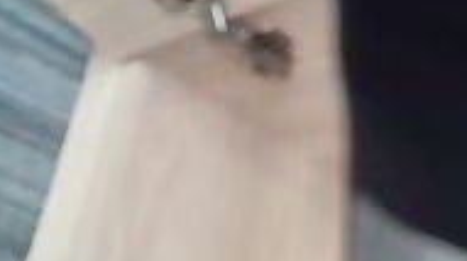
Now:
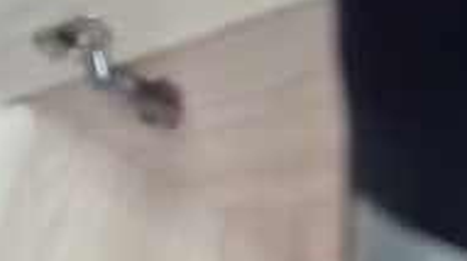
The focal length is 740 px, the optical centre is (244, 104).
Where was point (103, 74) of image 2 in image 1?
[221, 26]
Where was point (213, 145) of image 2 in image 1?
[323, 94]
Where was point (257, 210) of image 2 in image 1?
hidden
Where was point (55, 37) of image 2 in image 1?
out of view
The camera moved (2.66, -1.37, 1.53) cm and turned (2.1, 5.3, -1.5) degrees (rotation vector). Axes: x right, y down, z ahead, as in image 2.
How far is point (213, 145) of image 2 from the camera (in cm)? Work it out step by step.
Match in image 1: (323, 94)
Lens distortion: small
Without the rotation = (323, 94) rotated by (-2.1, -5.3, 1.5) degrees = (254, 122)
Disparity in x = 254 − 213 = 41 px
Pixels from centre = 254 − 244 = 10 px
Depth = (focal length × move right − pixels from centre × move ahead) ÷ disparity = (740 × 2.66 − 10 × 1.53) ÷ 41 = (1968.4 − 15.3) ÷ 41 = 1953.1 ÷ 41 = 47.6 cm
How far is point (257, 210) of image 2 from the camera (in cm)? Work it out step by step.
Match in image 1: hidden, so can't triangulate
Depth by eye ≈ 56.4 cm
